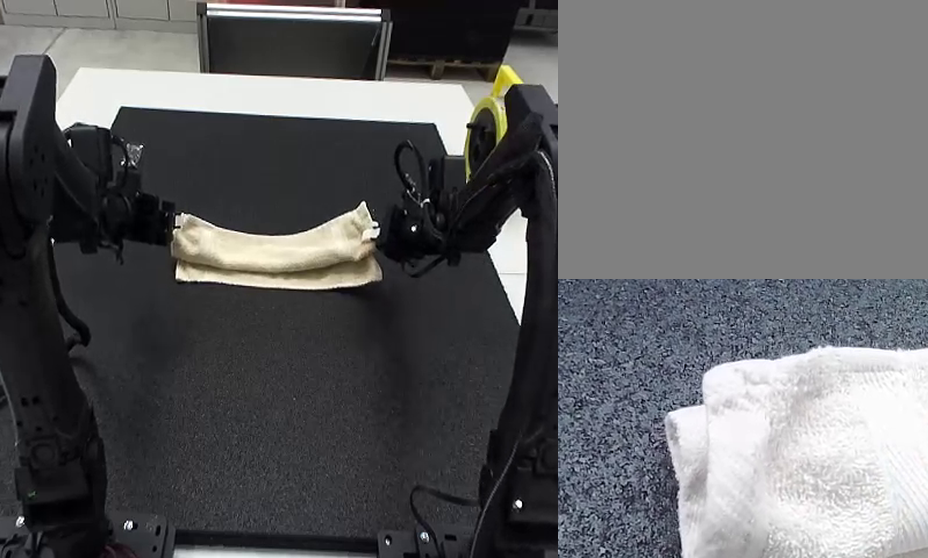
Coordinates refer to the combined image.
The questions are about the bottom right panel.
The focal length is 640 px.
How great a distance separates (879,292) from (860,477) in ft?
0.40

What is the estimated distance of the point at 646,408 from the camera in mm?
237

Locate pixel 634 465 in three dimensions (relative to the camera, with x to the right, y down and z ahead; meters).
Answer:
(-0.039, 0.017, 0.225)

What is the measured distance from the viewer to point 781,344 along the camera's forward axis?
262mm

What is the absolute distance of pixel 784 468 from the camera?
18.8cm

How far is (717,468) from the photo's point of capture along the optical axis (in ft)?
0.56

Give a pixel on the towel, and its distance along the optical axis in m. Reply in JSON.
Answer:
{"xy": [829, 461], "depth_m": 0.192}

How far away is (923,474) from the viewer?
204mm

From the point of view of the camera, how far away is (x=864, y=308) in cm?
27.9

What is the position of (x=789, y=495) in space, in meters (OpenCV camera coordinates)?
(0.014, 0.023, 0.189)

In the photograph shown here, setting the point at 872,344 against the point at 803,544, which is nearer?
the point at 803,544

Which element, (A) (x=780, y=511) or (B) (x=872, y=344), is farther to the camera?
(B) (x=872, y=344)

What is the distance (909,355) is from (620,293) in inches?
4.86

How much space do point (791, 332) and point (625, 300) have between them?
2.83 inches

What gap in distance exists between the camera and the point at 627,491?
22.0 cm

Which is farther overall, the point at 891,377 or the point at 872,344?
the point at 872,344

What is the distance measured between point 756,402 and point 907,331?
124 millimetres

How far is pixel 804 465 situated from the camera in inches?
7.49
